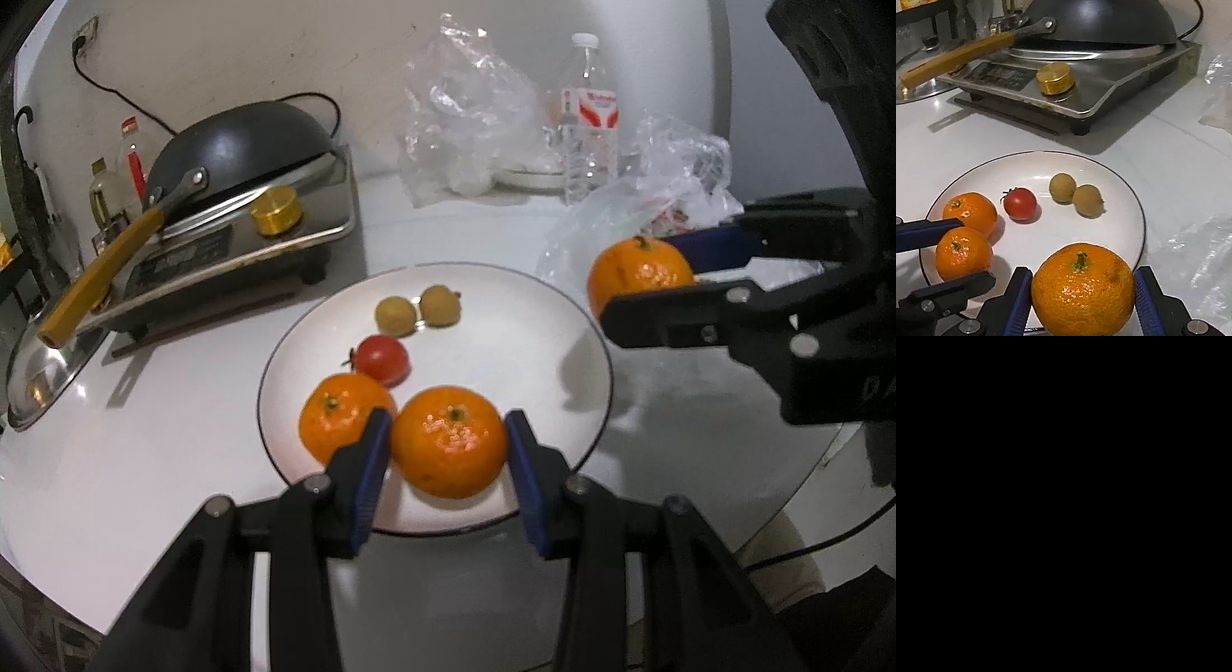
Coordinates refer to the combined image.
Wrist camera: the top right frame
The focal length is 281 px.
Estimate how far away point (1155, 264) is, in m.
0.210
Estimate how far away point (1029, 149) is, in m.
0.333
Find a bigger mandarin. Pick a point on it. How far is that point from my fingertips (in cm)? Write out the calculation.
Where the fingertips would meet: at (1085, 276), depth ≈ 12.9 cm
Bigger mandarin: at (1081, 293), depth ≈ 9.9 cm
Forward = object depth - fingertip depth = 9.9 - 12.9 = -3.0 cm
Right of the fingertips ≈ -0.2 cm
Down from the fingertips ≈ -0.2 cm
Total distance = √(forward² + right² + down²) = √((-3.0)² + (-0.2)² + (-0.2)²) = 3.0 cm
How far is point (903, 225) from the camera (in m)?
0.155
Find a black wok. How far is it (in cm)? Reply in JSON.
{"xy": [1100, 18], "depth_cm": 36.3}
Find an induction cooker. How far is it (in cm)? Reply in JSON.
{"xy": [1087, 88], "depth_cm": 29.0}
